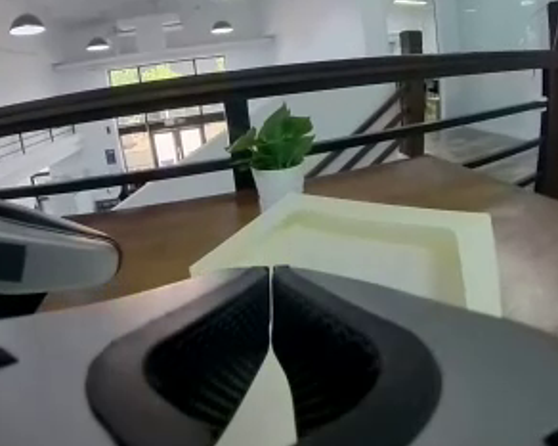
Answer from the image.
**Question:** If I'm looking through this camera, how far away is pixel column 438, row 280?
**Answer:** 13.3 inches

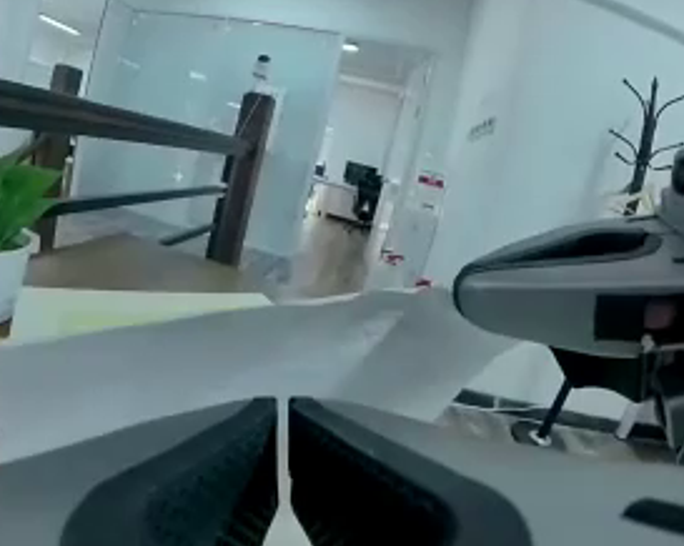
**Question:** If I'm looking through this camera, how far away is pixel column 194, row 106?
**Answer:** 136.9 inches

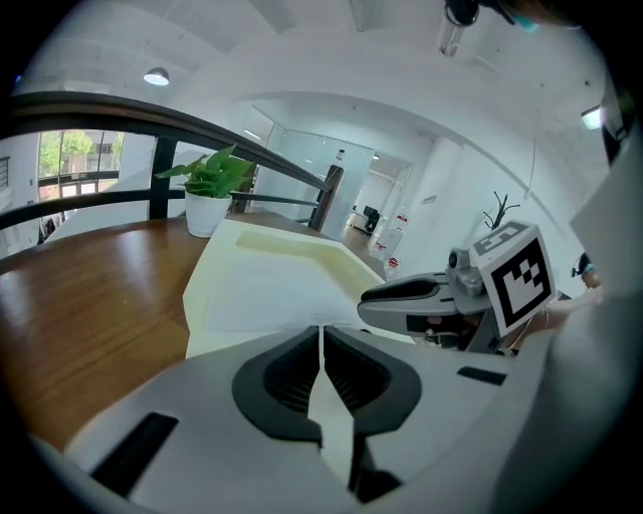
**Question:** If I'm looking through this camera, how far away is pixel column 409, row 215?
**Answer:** 102.7 inches

